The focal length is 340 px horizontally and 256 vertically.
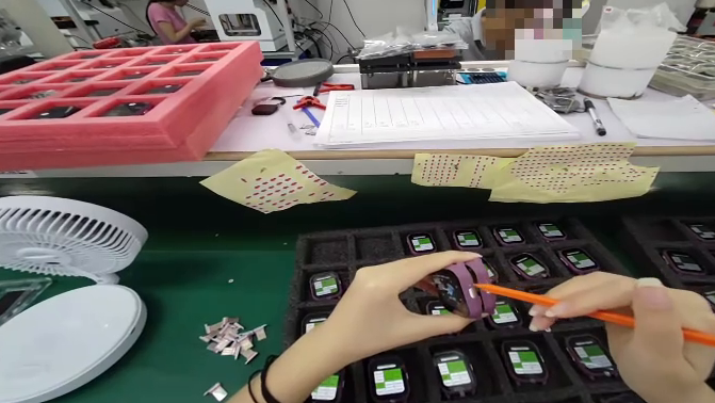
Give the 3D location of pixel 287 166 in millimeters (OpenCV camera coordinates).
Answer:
(-82, -57, 408)

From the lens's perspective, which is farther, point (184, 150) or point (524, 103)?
point (524, 103)

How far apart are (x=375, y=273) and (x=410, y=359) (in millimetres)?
204

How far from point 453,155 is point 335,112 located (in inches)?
7.40

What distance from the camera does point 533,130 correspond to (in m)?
0.36

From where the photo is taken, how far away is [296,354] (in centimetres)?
27.5

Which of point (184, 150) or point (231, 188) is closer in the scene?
point (184, 150)

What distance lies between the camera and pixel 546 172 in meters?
0.38

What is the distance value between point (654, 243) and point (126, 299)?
28.47 inches

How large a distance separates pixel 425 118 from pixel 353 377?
0.38 m

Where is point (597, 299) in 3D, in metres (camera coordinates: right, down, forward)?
(0.127, 0.068, 0.177)

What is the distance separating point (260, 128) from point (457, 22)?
916 mm

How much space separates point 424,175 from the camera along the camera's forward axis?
1.304ft

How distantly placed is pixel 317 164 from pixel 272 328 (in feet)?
0.91

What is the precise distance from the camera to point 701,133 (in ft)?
1.12

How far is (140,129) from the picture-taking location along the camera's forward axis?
0.33 metres

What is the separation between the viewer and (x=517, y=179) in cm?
39.1

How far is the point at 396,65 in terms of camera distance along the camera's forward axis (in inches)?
20.38

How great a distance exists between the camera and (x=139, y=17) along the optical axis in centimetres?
285.7

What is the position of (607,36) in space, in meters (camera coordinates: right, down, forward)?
(0.342, -0.297, 0.404)
